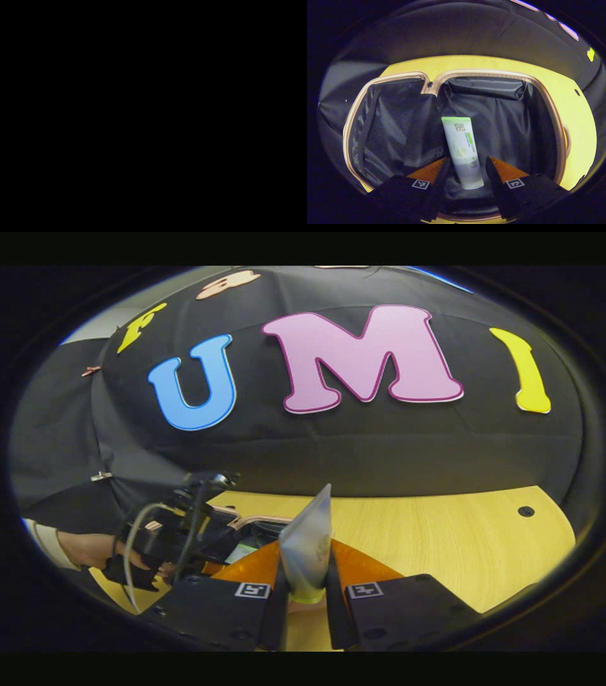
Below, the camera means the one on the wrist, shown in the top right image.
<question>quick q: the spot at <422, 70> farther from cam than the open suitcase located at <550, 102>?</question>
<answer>yes</answer>
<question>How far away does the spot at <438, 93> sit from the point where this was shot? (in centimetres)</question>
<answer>18.2 cm</answer>
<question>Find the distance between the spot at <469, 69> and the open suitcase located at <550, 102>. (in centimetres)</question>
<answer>17.9 cm</answer>
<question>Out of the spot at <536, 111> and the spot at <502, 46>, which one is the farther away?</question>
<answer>the spot at <502, 46></answer>
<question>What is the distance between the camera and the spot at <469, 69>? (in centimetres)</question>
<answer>18.2 cm</answer>
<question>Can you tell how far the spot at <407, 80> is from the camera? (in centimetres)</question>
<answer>20.9 cm</answer>
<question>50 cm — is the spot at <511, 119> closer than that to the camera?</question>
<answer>yes</answer>
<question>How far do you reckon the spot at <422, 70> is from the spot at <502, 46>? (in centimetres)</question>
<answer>27.1 cm</answer>
